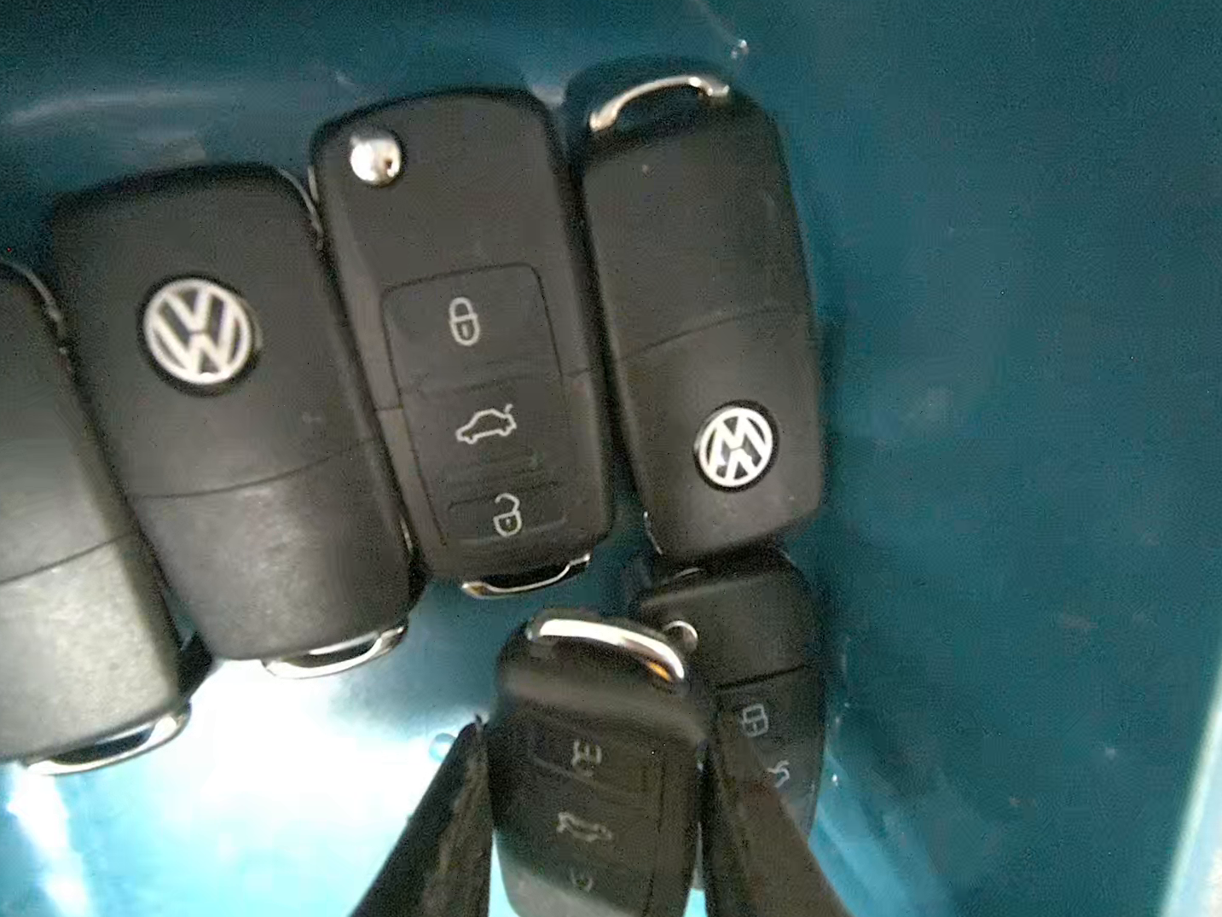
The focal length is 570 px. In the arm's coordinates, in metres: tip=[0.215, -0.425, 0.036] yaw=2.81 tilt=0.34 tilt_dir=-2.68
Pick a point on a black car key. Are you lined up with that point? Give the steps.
Black car key: pixel (593, 797)
Going straight down, the gripper lands at: (597, 760)
Offset right in the picture ≈ -0.004 m
Offset up in the picture ≈ 0.006 m, ignoring height (the point only appears below the landing spot because of the viewpoint)
Picture right, in the arm's axes = (cos(yaw), sin(yaw)) = (cos(2.81), sin(2.81)) = (-0.946, 0.326)
Picture up, in the arm's axes = (-sin(yaw), cos(yaw)) = (-0.326, -0.946)
Move = offset right · picture right + offset up · picture up = -0.004 · (-0.946, 0.326) + 0.006 · (-0.326, -0.946) = (0.002, -0.007) m
Target = tip + move = (0.215, -0.425) + (0.002, -0.007) = (0.217, -0.432) m
Distance to move = √(0.002² + (-0.007)²) = 0.007 m
Lined up (within 0.02 m)? 0.007 < 0.02, so yes
